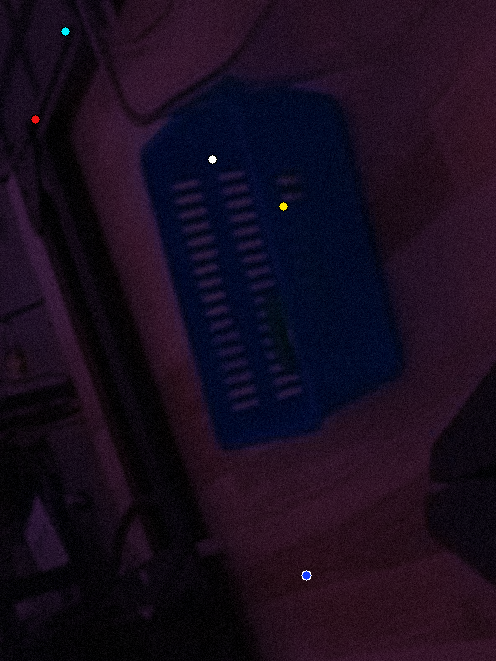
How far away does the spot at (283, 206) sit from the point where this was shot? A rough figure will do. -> Maybe 19 inches.
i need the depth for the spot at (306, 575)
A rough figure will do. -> 25 inches.
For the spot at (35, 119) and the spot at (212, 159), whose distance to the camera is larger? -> Looks like the spot at (35, 119).
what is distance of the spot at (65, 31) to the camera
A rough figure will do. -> That's 29 inches.
